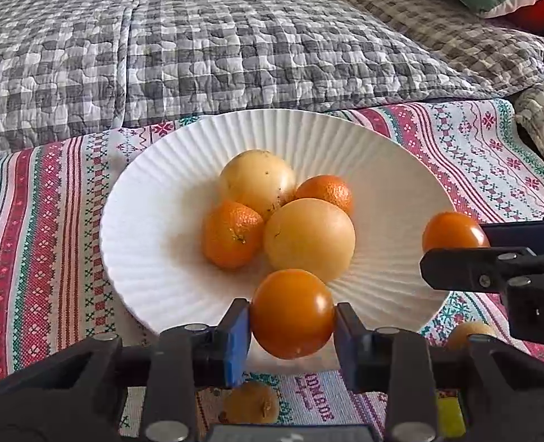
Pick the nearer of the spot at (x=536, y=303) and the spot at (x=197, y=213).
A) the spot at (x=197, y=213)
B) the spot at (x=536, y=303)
B
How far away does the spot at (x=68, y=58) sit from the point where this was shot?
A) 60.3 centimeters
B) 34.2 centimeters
B
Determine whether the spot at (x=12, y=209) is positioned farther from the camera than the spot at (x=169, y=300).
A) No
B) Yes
B
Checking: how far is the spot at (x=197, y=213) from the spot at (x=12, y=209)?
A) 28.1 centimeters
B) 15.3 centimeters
B
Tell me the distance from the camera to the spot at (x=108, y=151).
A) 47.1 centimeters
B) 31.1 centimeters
B
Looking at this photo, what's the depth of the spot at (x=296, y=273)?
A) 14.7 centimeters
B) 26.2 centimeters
A
